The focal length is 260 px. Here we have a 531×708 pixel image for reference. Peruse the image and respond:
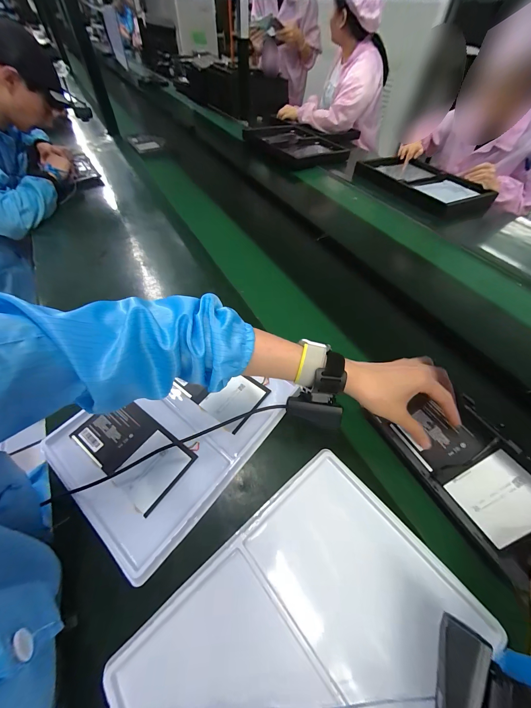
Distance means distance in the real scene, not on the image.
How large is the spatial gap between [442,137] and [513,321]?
2.983ft

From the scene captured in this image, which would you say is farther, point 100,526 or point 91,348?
point 100,526

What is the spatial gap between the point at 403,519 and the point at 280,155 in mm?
1328

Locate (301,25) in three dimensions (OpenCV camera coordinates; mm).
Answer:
(210, -1937, 1531)

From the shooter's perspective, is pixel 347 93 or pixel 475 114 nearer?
pixel 475 114

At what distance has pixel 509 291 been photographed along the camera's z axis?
703 millimetres

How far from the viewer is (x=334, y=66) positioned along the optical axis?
150.6cm

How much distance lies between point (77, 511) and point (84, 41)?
1.649m

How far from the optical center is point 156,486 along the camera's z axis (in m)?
0.346

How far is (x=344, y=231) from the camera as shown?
4.225ft

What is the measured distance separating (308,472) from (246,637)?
0.177m

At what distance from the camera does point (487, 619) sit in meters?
0.262

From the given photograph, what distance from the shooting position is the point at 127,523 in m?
0.322

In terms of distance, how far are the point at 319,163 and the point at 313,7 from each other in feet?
3.709

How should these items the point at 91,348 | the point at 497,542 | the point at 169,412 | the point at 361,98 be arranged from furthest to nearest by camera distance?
the point at 361,98 → the point at 169,412 → the point at 497,542 → the point at 91,348

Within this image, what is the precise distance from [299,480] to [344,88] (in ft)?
6.038

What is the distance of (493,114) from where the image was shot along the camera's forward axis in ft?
2.880

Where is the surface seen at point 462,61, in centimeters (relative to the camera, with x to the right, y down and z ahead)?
(133.0, -197.3, 175.2)

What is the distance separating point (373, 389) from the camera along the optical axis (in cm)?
29.6

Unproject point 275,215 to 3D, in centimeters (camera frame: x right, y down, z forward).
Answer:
(3.4, -47.3, 89.0)

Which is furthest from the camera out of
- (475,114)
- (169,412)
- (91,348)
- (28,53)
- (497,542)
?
(475,114)

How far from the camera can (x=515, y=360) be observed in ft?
2.462

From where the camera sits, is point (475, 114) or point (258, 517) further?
point (475, 114)
